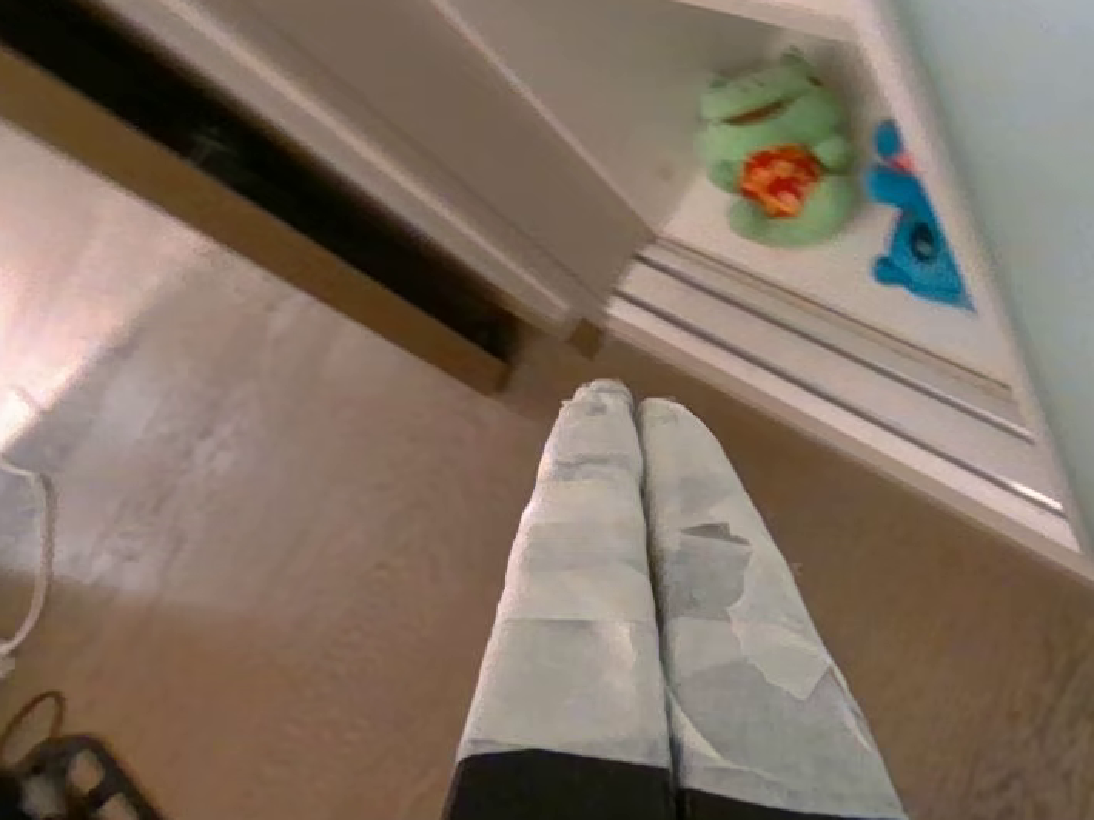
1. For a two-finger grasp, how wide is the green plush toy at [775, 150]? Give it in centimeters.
12.1 cm
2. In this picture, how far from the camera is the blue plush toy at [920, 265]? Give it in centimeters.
77.4 cm
